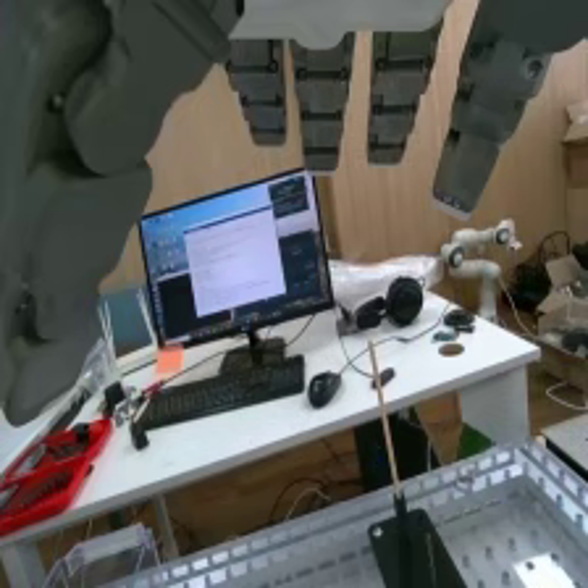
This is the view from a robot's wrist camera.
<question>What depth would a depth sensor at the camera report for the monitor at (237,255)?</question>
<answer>About 104.5 centimetres.</answer>
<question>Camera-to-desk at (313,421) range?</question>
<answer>About 74.5 centimetres.</answer>
